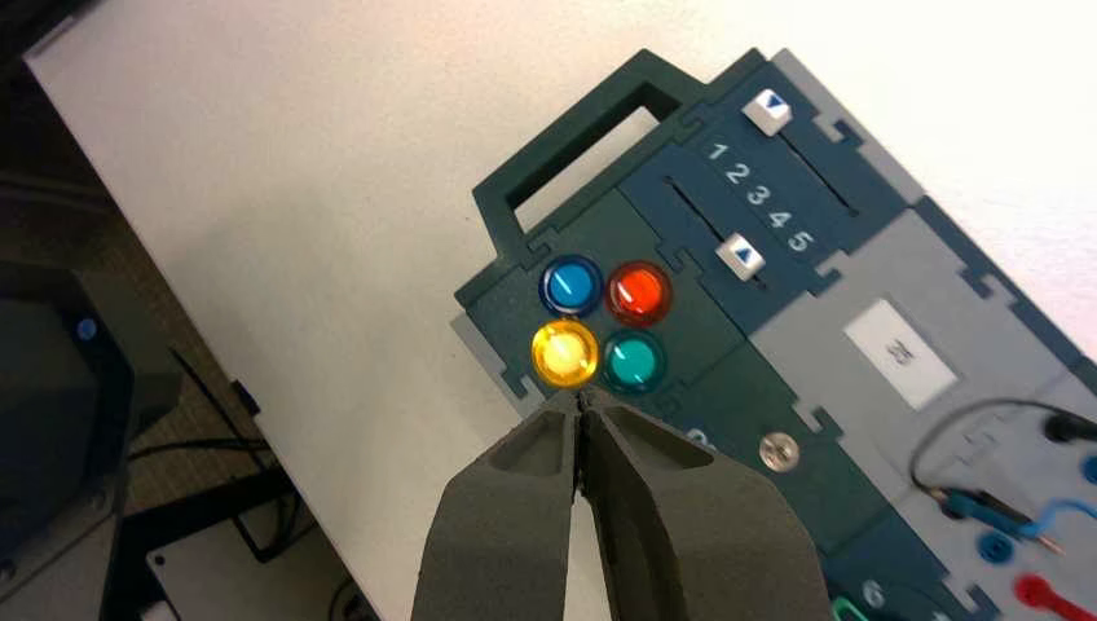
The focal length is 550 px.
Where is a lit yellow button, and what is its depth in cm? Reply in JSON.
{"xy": [564, 353], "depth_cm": 27.0}
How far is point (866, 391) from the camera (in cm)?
25.9
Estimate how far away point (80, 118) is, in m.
0.427
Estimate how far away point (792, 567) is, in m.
0.070
